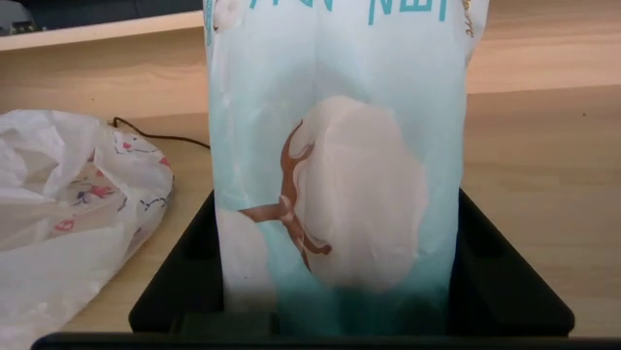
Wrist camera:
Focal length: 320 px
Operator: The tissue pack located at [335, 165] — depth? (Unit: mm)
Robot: roughly 74 millimetres
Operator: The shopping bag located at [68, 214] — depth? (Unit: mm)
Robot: roughly 335 millimetres
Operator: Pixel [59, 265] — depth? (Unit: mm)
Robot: roughly 218 millimetres
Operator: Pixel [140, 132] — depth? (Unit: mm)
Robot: roughly 560 millimetres
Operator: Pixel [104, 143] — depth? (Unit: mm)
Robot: roughly 384 millimetres
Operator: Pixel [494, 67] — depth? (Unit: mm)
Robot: roughly 518 millimetres
